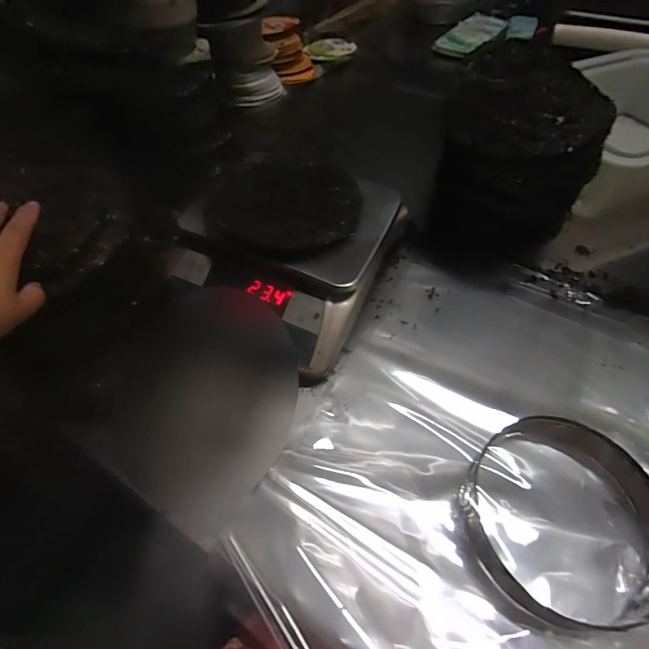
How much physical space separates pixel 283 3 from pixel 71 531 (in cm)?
141.0

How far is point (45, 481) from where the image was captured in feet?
2.50

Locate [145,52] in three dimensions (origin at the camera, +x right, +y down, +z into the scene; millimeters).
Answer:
(-279, -425, 642)

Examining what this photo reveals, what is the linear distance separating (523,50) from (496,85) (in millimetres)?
85

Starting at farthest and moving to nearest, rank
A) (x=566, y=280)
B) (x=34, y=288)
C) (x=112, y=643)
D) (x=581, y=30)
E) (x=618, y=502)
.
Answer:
1. (x=581, y=30)
2. (x=112, y=643)
3. (x=566, y=280)
4. (x=618, y=502)
5. (x=34, y=288)

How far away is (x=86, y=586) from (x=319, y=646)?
58.6 cm

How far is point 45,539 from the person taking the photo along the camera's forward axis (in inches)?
29.33

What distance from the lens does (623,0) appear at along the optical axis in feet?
3.54

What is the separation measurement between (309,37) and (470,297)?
3.333 feet

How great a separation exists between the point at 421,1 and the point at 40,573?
1728 mm

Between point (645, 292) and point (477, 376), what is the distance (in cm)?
29.3

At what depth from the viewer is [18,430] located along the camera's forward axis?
29.10 inches

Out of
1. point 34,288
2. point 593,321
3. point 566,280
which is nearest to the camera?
point 34,288

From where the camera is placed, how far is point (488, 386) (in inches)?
22.76

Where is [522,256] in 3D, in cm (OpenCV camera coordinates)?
(31.5, -10.8, 65.4)

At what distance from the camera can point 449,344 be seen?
609 millimetres

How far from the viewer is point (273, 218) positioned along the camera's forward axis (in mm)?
534

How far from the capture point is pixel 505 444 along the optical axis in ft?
1.73

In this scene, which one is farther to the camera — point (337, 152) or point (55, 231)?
point (337, 152)

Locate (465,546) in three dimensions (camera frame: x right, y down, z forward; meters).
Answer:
(0.148, 0.234, 0.432)

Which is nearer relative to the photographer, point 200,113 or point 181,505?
point 181,505

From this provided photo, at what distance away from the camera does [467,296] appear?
2.055 ft

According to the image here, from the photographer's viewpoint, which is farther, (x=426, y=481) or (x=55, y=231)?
(x=426, y=481)
